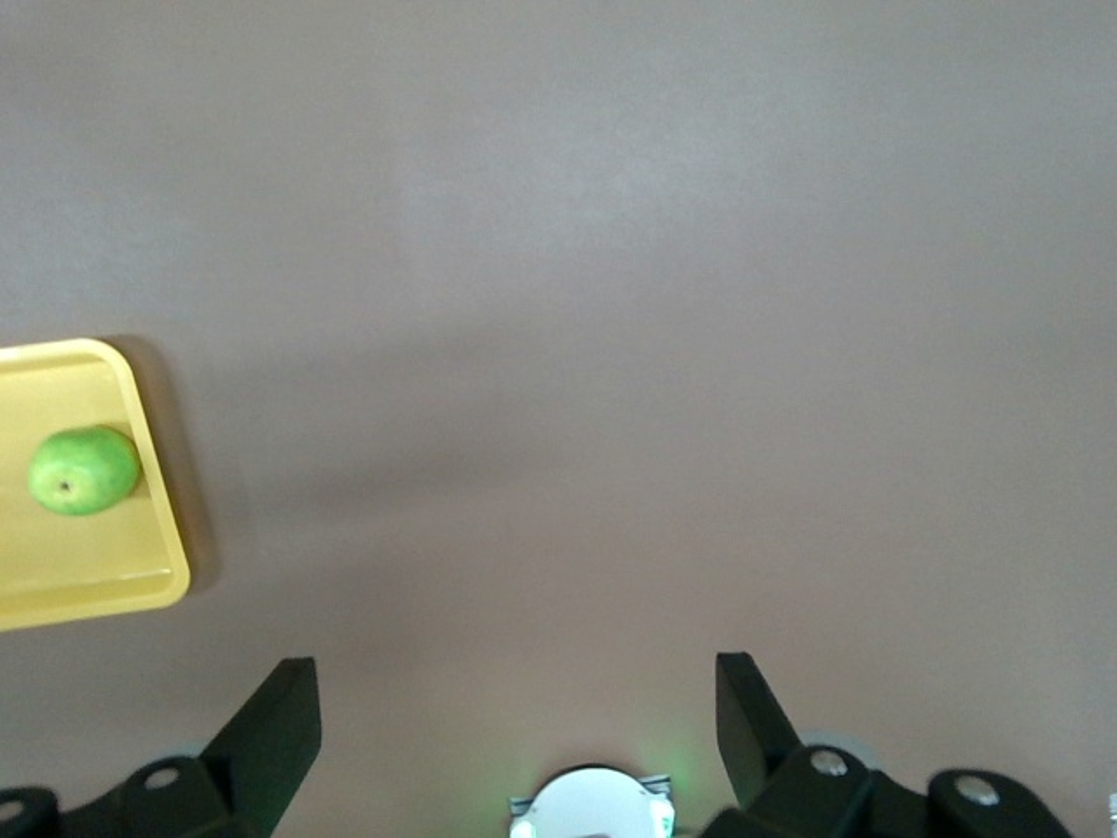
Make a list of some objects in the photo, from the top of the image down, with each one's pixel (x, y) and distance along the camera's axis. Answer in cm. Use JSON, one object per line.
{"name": "green apple", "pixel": [77, 472], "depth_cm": 57.2}
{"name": "yellow tray", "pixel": [131, 556], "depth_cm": 66.6}

